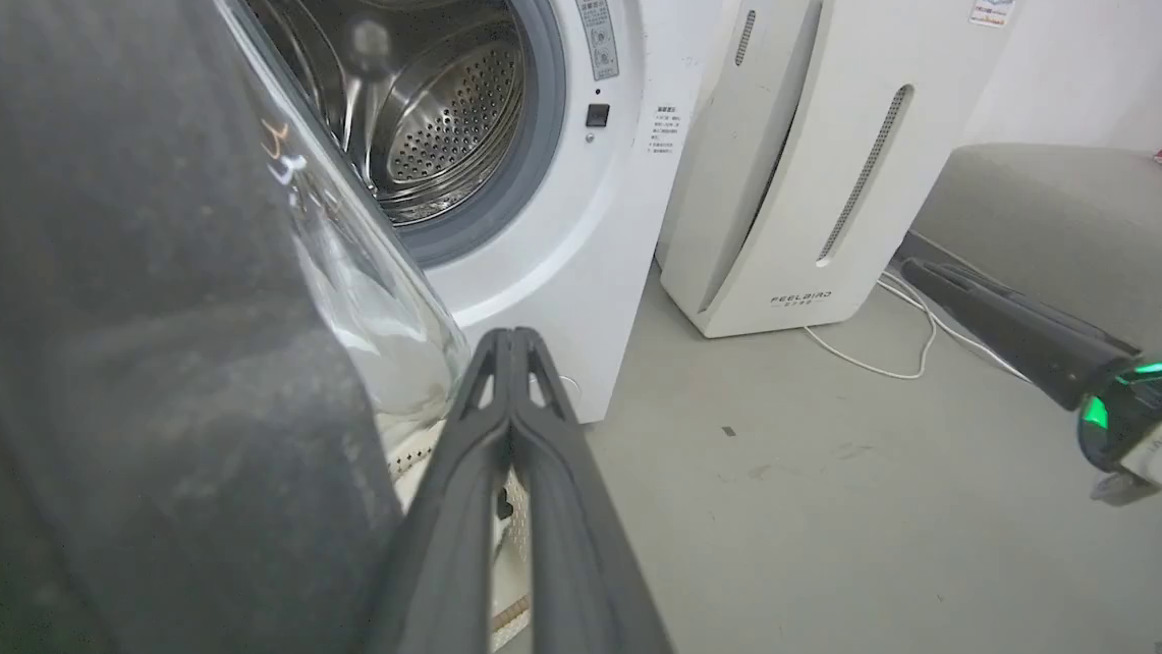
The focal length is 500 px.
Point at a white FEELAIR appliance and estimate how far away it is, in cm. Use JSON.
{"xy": [791, 164], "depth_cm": 76.0}
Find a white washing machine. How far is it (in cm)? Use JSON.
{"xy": [577, 223], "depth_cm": 56.0}
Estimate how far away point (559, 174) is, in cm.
52.3
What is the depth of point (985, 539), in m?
0.686
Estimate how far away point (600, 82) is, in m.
0.474
